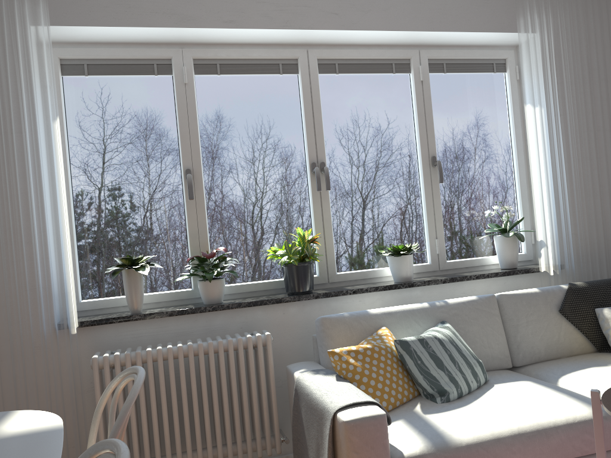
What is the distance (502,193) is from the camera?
363 centimetres

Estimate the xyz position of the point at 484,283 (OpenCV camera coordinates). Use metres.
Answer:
(1.11, 0.28, 3.29)

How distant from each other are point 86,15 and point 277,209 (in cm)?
146

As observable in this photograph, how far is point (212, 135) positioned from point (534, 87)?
2027 millimetres

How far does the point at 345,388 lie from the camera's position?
2.17m

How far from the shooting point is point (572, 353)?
2942 millimetres

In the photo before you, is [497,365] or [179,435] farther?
[497,365]

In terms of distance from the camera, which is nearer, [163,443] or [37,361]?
[37,361]

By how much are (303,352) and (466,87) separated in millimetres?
2088

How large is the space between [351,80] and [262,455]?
7.58 feet

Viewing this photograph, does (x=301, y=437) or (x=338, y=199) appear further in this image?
(x=338, y=199)

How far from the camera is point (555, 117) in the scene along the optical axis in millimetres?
3373

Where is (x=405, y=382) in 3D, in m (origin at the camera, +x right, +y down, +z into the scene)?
(0.46, 0.66, 2.43)

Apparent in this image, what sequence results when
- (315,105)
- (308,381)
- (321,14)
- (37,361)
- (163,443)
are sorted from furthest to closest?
1. (315,105)
2. (321,14)
3. (163,443)
4. (37,361)
5. (308,381)

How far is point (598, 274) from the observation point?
3414 mm

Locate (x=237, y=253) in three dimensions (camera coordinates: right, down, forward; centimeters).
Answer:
(-41, 9, 316)

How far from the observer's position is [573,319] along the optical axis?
116 inches

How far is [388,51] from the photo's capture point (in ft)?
11.2

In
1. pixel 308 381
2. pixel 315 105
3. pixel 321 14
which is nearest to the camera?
pixel 308 381

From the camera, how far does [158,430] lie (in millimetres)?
2564

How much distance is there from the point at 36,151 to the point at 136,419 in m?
1.40

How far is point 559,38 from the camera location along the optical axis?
337cm

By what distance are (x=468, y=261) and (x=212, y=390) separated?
1.87 m
